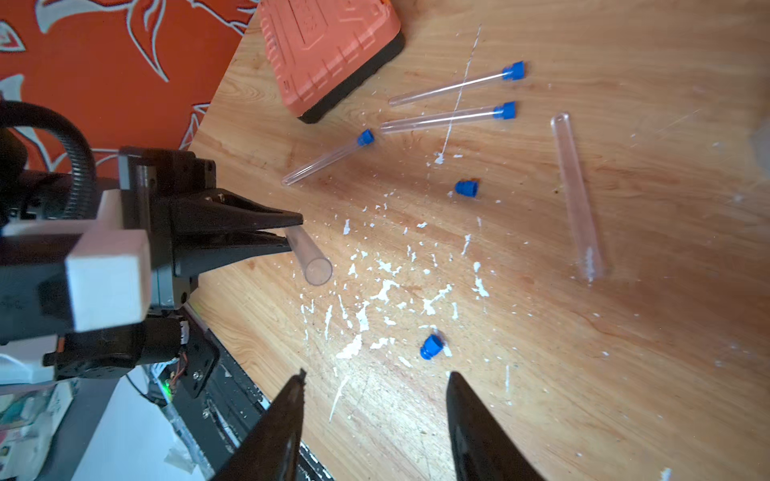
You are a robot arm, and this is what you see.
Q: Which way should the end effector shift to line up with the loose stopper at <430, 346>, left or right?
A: right
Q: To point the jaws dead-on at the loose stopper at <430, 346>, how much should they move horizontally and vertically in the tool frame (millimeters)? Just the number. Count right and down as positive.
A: [51, 118]
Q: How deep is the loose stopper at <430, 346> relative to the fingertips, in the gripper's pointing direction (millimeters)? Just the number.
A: 125
